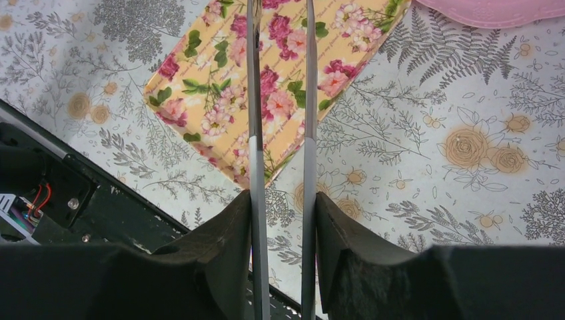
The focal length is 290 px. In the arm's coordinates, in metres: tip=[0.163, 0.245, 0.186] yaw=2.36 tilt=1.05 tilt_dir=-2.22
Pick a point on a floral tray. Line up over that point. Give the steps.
Floral tray: at (194, 95)
Spot straight below the gripper: (320, 204)
Gap right in the picture: about -0.157 m
Gap up in the picture: about 0.138 m
Picture right, in the arm's axes = (cos(yaw), sin(yaw)) = (cos(2.36), sin(2.36)) = (-0.710, 0.704)
Picture up, in the arm's axes = (-sin(yaw), cos(yaw)) = (-0.704, -0.710)
Move = gap right * picture right + gap up * picture up = -0.157 * (-0.710, 0.704) + 0.138 * (-0.704, -0.710) = (0.014, -0.209) m
New position = tip + move = (0.163, 0.245) + (0.014, -0.209) = (0.177, 0.036) m
Distance to move = sqrt(0.014^2 + (-0.209)^2) = 0.209 m
Already lined up (within 0.02 m)? 0.209 >= 0.02, so no
